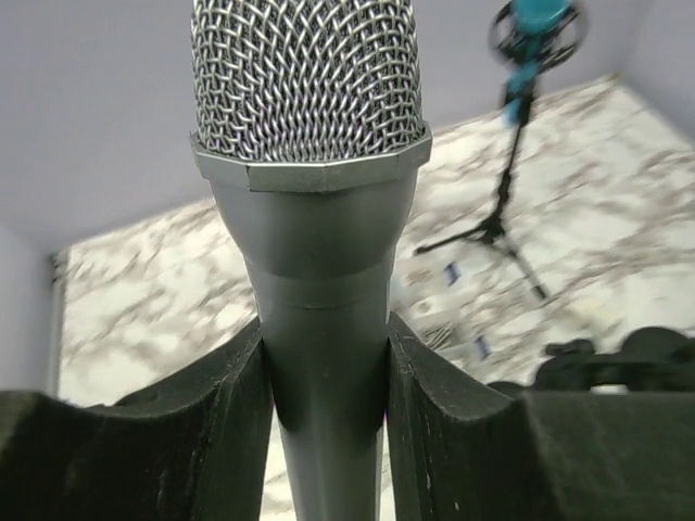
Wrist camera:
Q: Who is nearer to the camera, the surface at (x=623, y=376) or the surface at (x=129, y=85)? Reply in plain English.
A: The closer one is the surface at (x=623, y=376).
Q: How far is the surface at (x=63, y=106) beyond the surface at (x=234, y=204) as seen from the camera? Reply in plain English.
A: by 50.6 centimetres
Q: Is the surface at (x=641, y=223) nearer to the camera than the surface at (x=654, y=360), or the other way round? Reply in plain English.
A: The surface at (x=654, y=360), I think.
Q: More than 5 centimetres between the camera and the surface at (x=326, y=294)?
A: Yes.
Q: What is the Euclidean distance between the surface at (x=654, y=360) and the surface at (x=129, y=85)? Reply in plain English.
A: It's about 67.6 centimetres.
